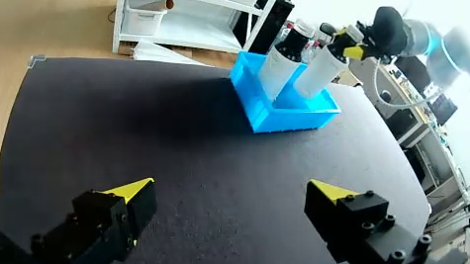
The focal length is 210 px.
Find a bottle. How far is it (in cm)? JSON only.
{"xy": [283, 61], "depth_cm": 37.2}
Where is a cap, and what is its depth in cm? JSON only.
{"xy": [301, 27], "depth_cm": 34.2}
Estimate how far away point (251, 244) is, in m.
0.244
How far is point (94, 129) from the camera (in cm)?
26.5
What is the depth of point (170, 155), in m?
0.295
